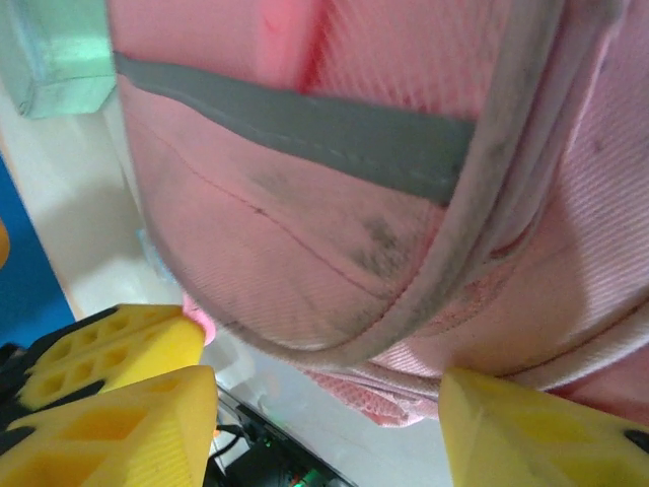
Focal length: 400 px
Q: What is the distance between the surface at (105, 265) and the surface at (258, 378), measured point to point in cm?
A: roughly 34.0 centimeters
Q: What is the distance between the surface at (257, 402) and the surface at (444, 120), measured point to point in cm?
A: roughly 50.4 centimeters
Q: What is the distance between the surface at (325, 395) and the surface at (365, 307), measured point to point in cm?
A: roughly 30.3 centimeters
Q: Depth reading at the surface at (365, 307) in cm?
A: 6.9 centimeters, roughly.
Q: Compared to the surface at (325, 395), how much farther from the lens is the surface at (257, 402) in cm?
A: Around 14.9 centimeters, I think.
Q: What is the range offset of the surface at (105, 265) behind the surface at (444, 120) in cm?
A: About 57.8 centimeters.
